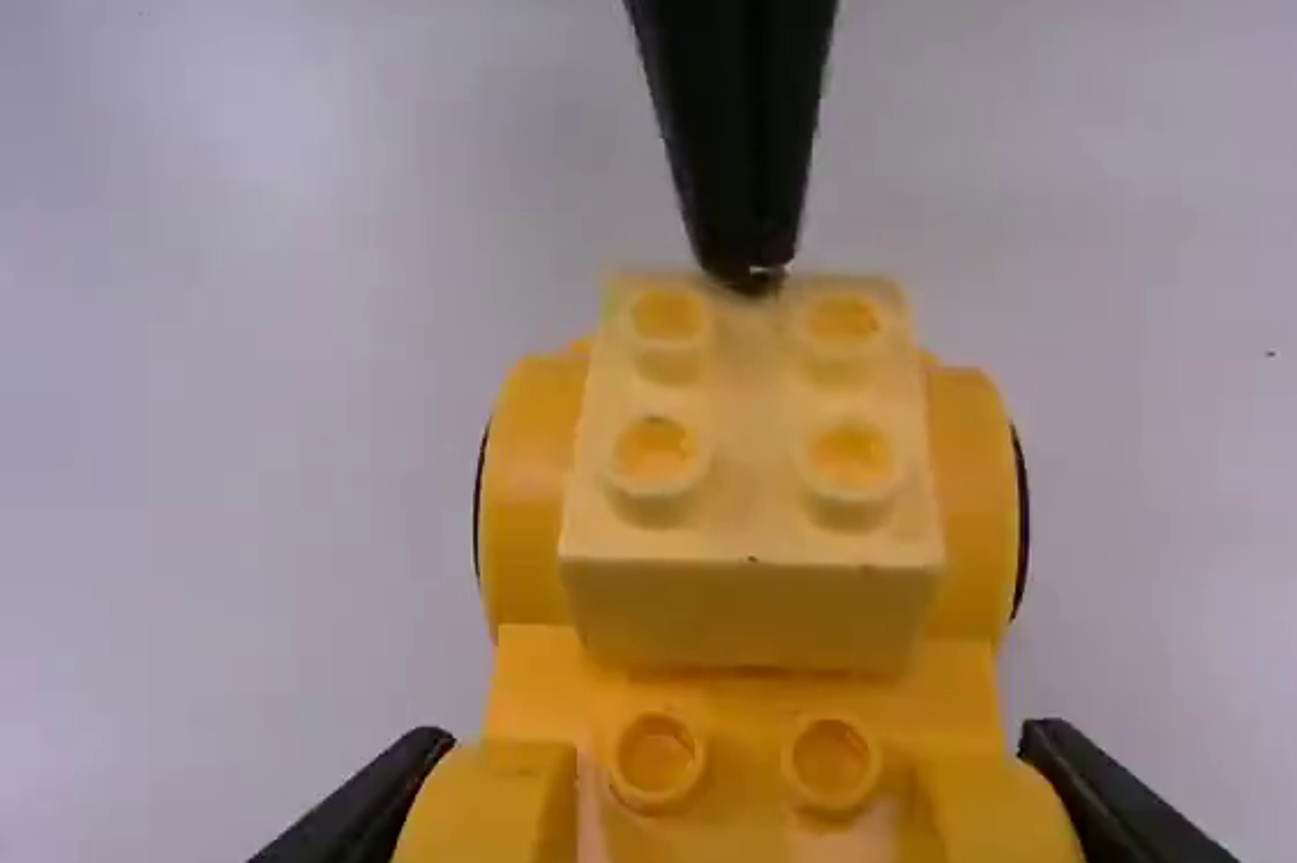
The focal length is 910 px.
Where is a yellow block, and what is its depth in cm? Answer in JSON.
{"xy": [751, 490], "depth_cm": 7.7}
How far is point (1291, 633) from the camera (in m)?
0.119
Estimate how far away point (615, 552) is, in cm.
7.4
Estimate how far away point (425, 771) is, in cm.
8.1
